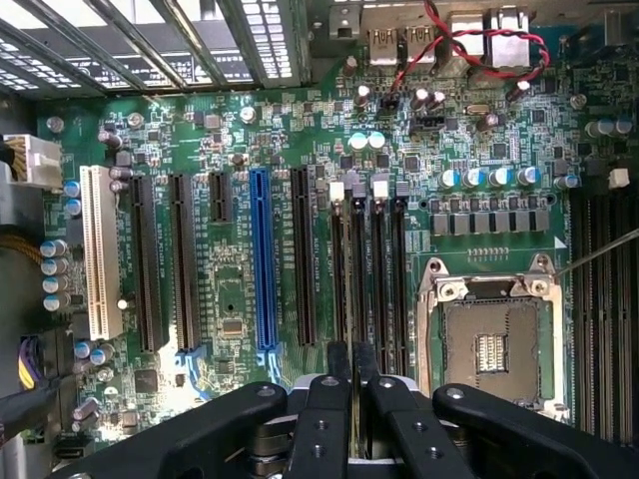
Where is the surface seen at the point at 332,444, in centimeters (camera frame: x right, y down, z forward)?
(0.3, 4.0, 7.7)

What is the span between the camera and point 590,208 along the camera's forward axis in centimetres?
20.3

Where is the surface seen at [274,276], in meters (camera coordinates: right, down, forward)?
(-0.023, 0.017, 0.205)

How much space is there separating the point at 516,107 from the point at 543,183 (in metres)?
0.042

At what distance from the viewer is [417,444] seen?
0.253 ft

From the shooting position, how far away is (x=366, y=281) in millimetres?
204

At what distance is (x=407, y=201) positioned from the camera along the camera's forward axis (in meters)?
0.196

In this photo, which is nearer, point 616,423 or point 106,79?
point 106,79

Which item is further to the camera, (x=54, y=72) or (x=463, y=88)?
(x=463, y=88)

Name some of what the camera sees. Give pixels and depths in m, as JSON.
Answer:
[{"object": "bare CPU socket", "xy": [494, 344], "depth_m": 0.206}, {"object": "ram", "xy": [346, 270], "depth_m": 0.204}]

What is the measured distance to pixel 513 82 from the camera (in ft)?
0.652

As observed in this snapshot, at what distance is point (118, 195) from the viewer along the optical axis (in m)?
0.203

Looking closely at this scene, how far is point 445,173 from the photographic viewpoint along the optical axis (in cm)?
19.5

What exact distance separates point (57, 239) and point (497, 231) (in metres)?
0.227

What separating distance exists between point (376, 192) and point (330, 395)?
10.8 centimetres

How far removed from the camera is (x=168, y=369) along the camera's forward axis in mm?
208

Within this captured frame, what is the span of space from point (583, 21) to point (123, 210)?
24.4 cm
